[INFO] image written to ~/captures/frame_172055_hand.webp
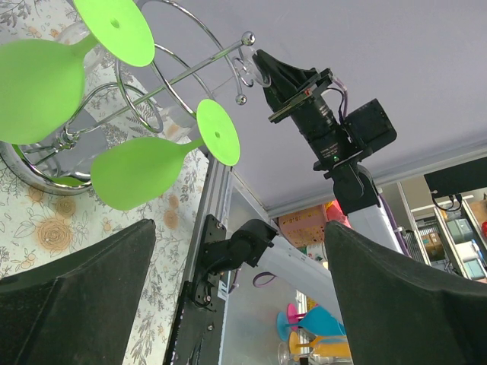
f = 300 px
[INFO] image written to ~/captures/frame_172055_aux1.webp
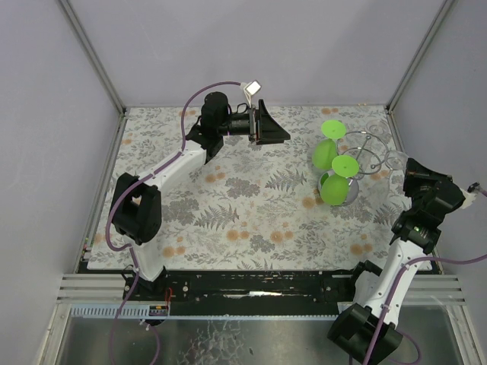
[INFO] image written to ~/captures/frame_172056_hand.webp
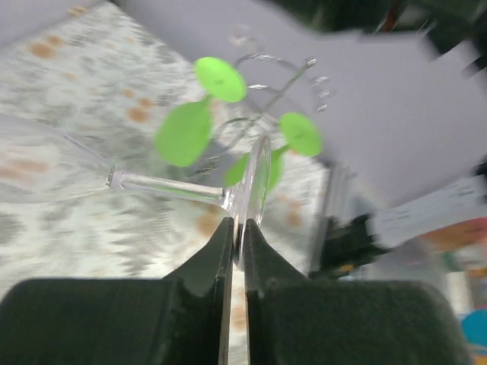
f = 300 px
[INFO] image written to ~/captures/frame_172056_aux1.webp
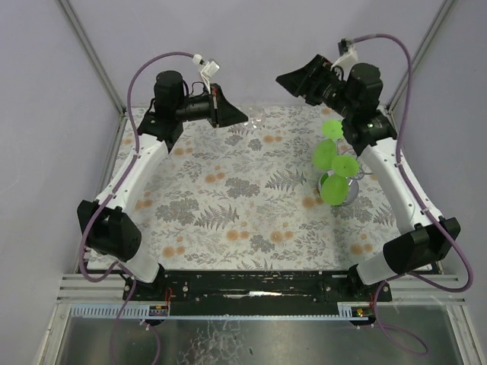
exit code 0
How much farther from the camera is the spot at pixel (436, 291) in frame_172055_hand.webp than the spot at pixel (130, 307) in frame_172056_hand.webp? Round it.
3 cm
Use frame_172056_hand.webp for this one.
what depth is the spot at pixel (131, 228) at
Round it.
48 cm
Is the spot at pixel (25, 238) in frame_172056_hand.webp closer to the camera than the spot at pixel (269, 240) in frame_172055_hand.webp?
yes
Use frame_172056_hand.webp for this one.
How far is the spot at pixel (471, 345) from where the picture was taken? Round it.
68 cm
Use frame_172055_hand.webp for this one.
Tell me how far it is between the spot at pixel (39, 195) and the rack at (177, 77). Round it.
23 cm
